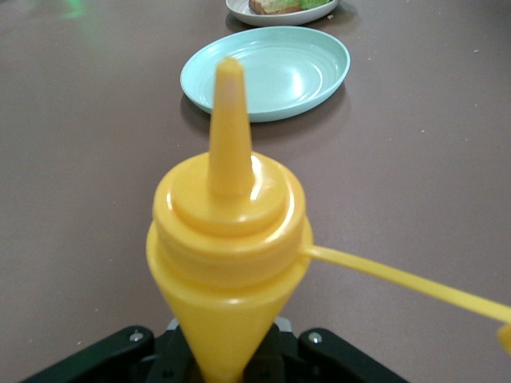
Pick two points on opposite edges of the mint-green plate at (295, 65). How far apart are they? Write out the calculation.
Physical size ≈ 19.2 cm
Opposite edges: (182, 86), (348, 62)
Size in pixels = √((348 − 182)² + (86 − 62)²) = 168 px
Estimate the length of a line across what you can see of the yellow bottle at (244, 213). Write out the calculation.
Physical size ≈ 4.5 cm
Opposite edges: (148, 262), (300, 186)
Size in pixels = √((300 − 148)² + (262 − 186)²) = 170 px
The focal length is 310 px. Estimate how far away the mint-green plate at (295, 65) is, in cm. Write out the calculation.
Depth = focal length × physical size / size in pixels = 310 × 19.2 / 168 = 35.4 cm
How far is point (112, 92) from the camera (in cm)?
41.5
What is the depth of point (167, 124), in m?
0.353
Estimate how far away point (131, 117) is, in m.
0.371
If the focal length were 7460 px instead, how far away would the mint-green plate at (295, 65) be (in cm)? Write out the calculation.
Depth = focal length × physical size / size in pixels = 7460 × 19.2 / 168 = 852.6 cm
